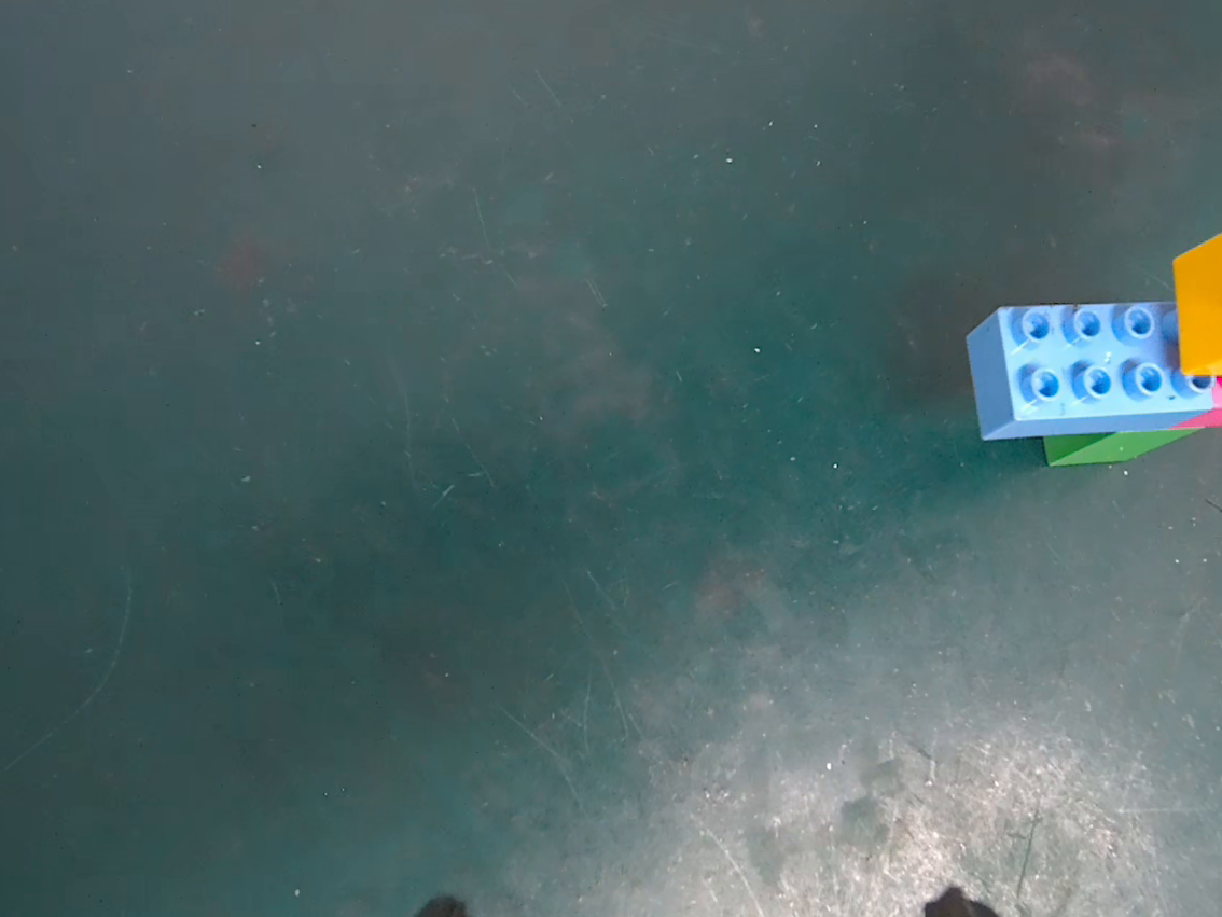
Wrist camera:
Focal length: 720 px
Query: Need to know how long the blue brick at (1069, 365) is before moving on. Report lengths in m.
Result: Around 0.056 m.
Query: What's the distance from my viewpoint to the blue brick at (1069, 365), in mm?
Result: Around 202 mm.
